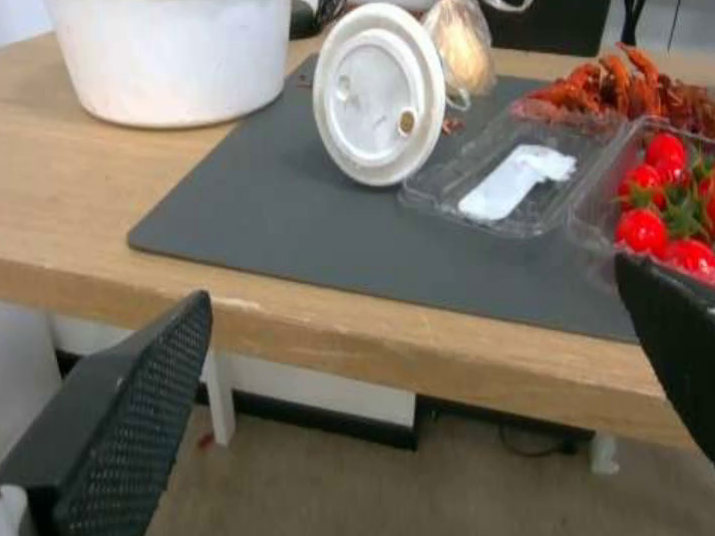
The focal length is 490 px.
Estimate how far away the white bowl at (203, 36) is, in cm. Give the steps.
Real size ≈ 18.6 cm
Endpoints: (57, 36), (288, 36)
Apparent size = 288 - 57 = 231 px
Depth = focal length · real size / apparent size = 490 · 18.6 / 231 = 39.5 cm
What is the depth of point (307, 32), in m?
0.695
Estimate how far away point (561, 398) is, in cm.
21.9
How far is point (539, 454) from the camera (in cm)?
121.2
